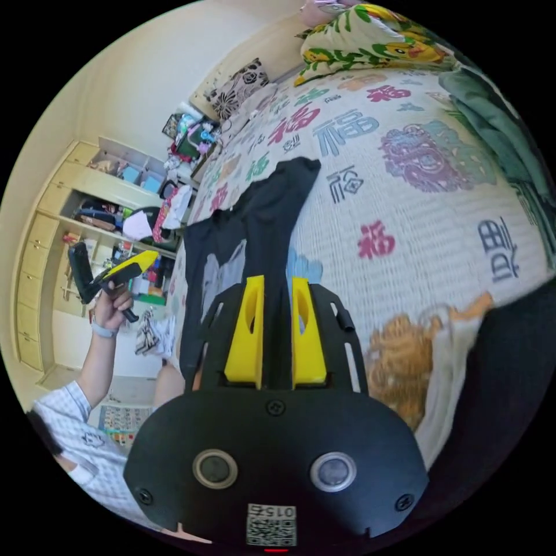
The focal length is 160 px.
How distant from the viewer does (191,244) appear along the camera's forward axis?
484mm

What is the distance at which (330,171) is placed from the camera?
216mm

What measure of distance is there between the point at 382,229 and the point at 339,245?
55mm

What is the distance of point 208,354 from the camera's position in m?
0.07

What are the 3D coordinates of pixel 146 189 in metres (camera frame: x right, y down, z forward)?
(-1.948, -1.361, 1.679)

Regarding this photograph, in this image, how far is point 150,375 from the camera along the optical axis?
1.90 m

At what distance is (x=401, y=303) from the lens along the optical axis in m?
0.13

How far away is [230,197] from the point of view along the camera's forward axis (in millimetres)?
450

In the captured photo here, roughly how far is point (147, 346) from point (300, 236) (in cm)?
67.7

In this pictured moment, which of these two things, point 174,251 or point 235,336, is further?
point 174,251

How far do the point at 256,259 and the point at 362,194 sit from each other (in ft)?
0.64

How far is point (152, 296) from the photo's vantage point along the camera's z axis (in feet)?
6.16

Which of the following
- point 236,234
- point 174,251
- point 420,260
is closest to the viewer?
point 420,260

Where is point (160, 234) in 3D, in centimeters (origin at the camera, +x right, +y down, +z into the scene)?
(-100.7, -40.8, 113.8)

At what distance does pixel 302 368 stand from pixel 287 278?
172mm

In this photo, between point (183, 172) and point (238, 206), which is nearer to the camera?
point (238, 206)

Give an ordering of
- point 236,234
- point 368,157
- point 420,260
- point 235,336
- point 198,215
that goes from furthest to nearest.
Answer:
point 198,215
point 236,234
point 368,157
point 420,260
point 235,336

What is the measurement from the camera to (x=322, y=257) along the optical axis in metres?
0.20

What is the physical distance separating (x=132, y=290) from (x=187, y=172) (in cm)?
164.9

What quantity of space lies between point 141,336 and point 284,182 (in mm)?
735

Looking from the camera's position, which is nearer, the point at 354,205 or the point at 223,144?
the point at 354,205

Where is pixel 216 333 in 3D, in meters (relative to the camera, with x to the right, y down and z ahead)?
(-0.031, 0.025, 0.076)

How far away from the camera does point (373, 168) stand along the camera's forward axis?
0.17 metres
